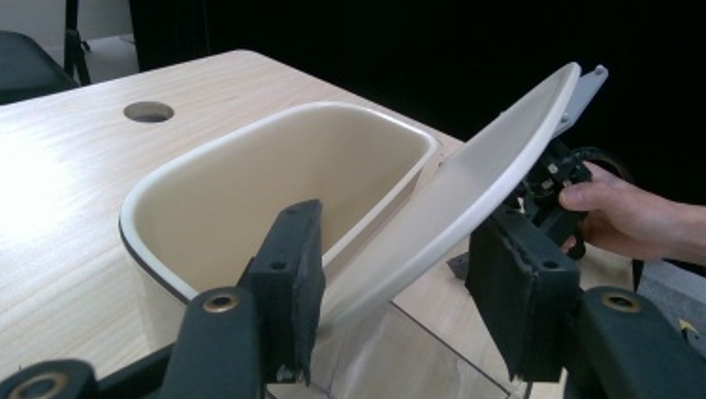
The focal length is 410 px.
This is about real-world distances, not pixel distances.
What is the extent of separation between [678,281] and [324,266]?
5.749 ft

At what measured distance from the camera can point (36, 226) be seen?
293mm

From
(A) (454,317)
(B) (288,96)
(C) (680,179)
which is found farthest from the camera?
(C) (680,179)

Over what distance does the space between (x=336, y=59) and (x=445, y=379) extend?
817 mm

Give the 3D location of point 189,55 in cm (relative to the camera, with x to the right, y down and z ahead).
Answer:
(-49.2, -43.3, 124.0)

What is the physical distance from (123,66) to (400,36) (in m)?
1.205

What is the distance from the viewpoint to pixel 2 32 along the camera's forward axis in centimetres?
102.2

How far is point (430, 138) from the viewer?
223mm

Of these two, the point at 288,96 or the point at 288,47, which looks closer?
the point at 288,96

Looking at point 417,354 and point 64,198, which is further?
point 64,198

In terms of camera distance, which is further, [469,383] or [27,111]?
[27,111]

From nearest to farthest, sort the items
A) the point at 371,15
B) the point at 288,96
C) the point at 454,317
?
1. the point at 454,317
2. the point at 288,96
3. the point at 371,15

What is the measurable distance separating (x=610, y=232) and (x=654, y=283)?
138.0 cm

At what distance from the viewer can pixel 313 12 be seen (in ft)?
3.068

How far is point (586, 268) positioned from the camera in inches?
15.23

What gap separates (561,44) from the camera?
2.204ft

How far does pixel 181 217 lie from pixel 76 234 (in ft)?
0.601

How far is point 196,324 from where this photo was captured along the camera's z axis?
6.3 centimetres

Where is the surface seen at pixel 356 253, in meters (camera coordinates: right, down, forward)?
(0.002, 0.021, 0.158)

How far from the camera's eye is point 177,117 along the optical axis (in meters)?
0.448

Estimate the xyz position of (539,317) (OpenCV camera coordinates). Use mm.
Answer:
(34, 21, 73)

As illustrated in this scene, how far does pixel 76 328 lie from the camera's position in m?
0.241
